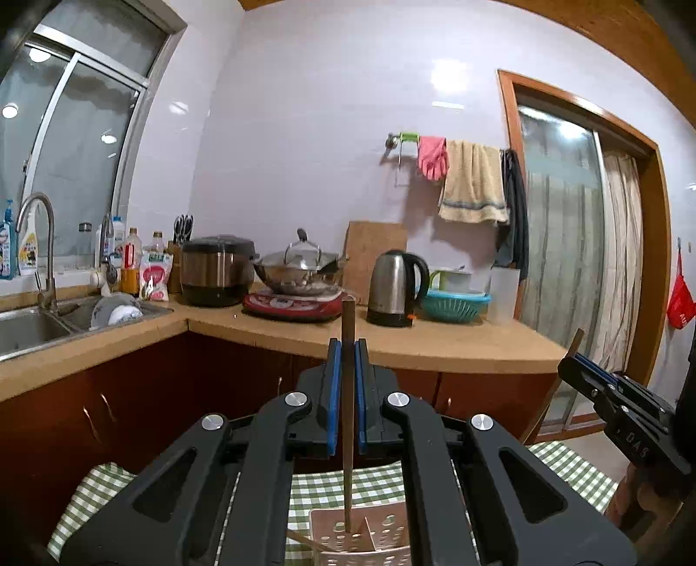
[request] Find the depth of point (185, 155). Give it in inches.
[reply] Estimated at 47.4 inches.
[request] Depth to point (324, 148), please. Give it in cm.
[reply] The camera is 116.6 centimeters from point (324, 148).
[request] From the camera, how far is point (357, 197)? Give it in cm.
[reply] 115.9 centimeters or so.
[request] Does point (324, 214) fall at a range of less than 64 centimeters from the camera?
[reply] no
